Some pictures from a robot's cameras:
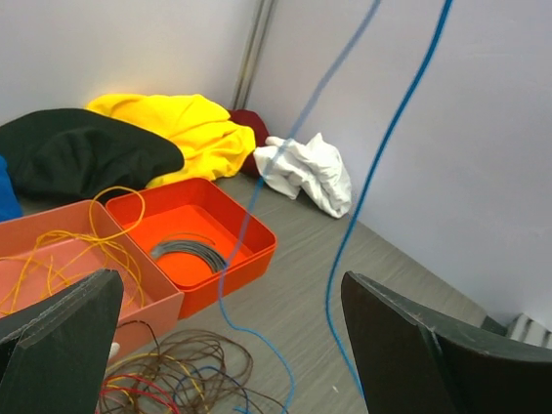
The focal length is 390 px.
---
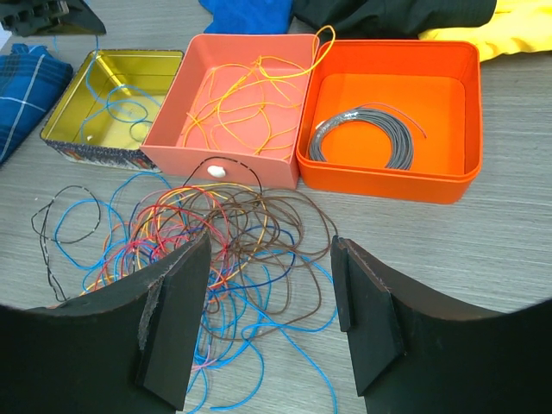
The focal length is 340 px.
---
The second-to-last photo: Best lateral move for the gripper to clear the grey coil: right.
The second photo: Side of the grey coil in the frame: right.
